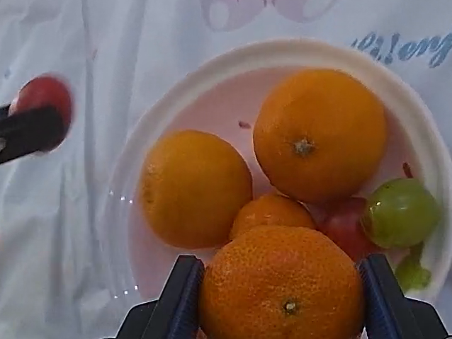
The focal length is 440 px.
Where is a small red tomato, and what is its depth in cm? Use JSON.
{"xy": [340, 226], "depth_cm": 19.3}
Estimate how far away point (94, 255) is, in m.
0.262
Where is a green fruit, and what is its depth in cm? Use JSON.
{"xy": [403, 214], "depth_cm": 16.9}
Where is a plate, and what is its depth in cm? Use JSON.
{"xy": [222, 95], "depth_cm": 25.4}
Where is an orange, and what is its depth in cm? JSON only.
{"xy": [281, 293], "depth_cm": 9.8}
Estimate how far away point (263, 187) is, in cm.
22.9
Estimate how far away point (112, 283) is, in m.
0.231
